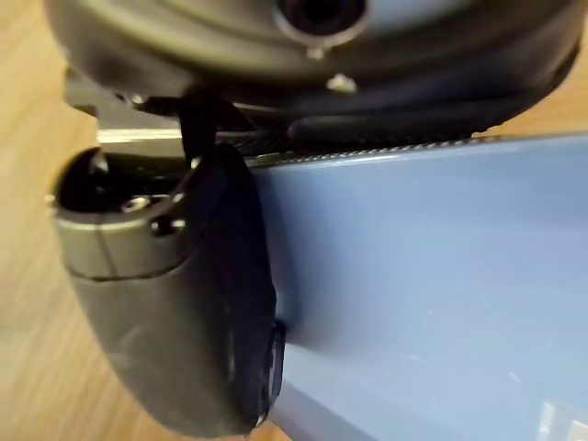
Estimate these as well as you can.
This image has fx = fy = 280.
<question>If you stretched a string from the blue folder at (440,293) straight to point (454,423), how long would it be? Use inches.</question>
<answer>Around 1.8 inches.</answer>
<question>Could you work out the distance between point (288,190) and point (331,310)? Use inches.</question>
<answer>Around 1.4 inches.</answer>
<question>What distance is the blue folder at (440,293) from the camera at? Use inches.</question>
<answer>Around 2.3 inches.</answer>
